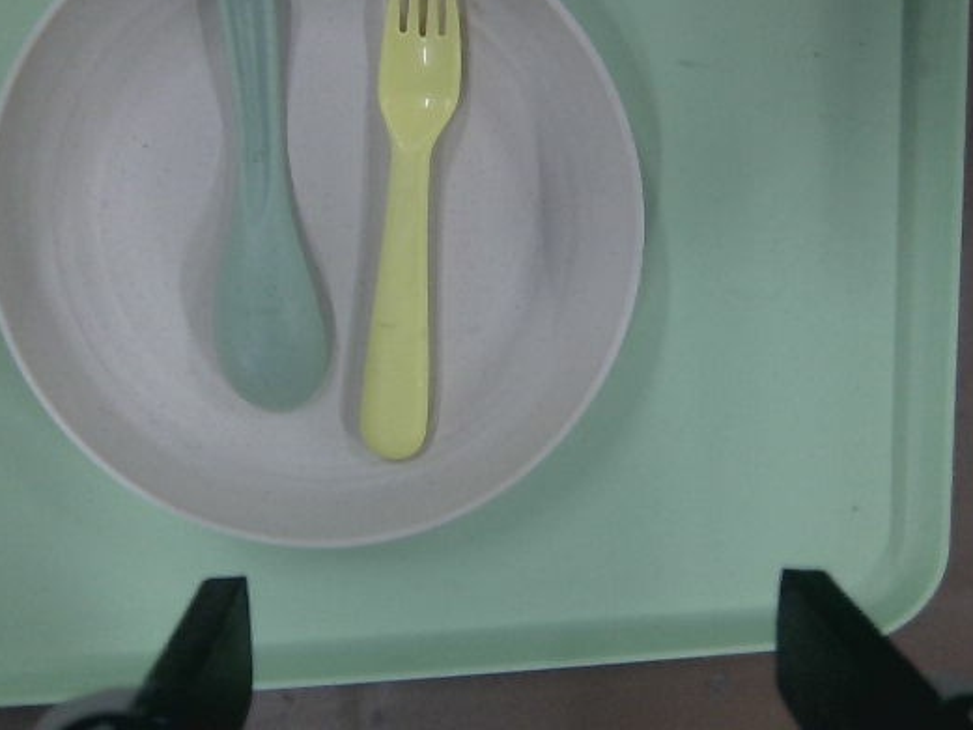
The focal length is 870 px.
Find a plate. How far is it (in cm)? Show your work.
Pixel: (107, 178)
Opposite edges: (14, 65), (609, 362)
Size in the image = √((609 − 14)² + (362 − 65)²) = 665 px
Real size ≈ 19.9 cm
Distance from the camera = focal length × real size / size in the image = 870 × 19.9 / 665 = 26.0 cm
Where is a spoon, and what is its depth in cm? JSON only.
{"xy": [273, 338], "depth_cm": 28.8}
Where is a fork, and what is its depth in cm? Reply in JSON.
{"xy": [423, 28], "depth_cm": 27.0}
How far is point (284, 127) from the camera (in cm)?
27.8
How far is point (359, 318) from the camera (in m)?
0.291
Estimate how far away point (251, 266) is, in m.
0.282
